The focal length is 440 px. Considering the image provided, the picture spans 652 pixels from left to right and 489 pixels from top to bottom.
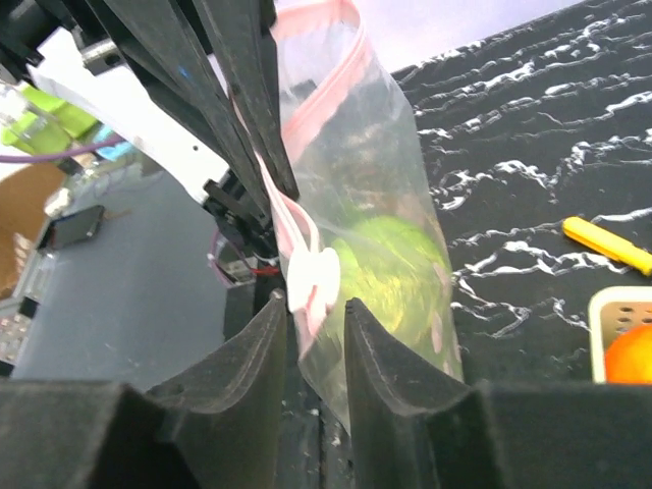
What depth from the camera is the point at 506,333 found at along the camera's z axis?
0.40 meters

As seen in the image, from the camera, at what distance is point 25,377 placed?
634 millimetres

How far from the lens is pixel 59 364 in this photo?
621 mm

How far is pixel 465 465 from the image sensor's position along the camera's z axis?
3.9 centimetres

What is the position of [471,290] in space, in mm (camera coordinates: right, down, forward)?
(143, 46, 438)

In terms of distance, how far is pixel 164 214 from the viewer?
0.72 metres

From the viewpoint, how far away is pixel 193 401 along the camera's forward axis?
0.07m

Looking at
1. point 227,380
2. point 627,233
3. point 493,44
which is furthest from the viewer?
point 493,44

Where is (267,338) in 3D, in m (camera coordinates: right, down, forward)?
(-0.014, 0.022, 0.103)

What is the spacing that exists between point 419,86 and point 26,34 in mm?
474

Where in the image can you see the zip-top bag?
[366, 153]

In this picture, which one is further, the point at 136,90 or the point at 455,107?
the point at 455,107

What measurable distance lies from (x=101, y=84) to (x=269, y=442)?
41.3cm

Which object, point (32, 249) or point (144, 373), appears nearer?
point (144, 373)

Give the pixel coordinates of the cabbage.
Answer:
[391, 270]

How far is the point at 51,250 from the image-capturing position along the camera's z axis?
2.621ft

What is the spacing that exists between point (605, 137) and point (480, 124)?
13.7 cm

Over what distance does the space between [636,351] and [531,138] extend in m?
0.30

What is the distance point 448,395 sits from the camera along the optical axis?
0.07 metres
